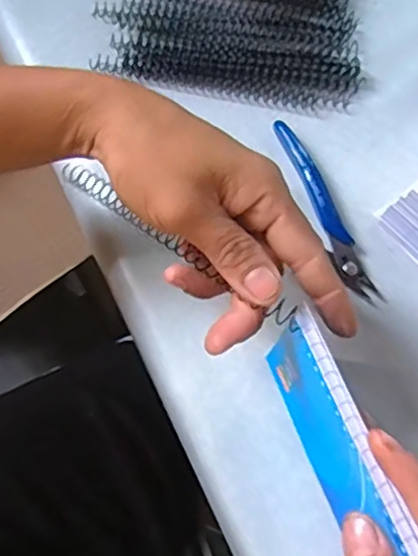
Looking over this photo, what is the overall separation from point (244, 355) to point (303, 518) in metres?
0.082

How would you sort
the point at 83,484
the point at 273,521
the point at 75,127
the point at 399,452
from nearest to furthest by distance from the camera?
the point at 399,452, the point at 75,127, the point at 273,521, the point at 83,484

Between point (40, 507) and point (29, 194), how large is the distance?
255 mm

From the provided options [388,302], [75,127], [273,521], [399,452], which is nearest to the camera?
[399,452]

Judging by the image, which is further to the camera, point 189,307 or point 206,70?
point 206,70

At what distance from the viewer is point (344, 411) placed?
264 mm

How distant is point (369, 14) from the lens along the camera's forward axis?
0.440 metres

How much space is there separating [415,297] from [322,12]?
211 mm

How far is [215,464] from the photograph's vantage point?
1.094 feet

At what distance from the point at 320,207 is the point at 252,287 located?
0.132 meters

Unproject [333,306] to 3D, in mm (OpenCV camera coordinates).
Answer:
(54, 11, 284)

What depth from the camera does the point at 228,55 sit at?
41.9 cm

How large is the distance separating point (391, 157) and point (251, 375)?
166mm

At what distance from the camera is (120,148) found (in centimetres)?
26.4

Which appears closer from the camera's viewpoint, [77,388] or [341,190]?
[341,190]

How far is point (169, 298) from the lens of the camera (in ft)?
1.167

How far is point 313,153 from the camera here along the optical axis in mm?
401

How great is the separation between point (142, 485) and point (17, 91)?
0.335 metres

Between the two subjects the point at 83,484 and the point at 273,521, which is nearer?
the point at 273,521

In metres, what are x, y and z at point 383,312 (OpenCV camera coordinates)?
(0.095, 0.018, 0.364)

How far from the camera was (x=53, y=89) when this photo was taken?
0.271 metres

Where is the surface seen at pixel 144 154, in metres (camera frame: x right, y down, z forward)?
(-0.028, -0.053, 0.260)

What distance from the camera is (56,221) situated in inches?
21.21
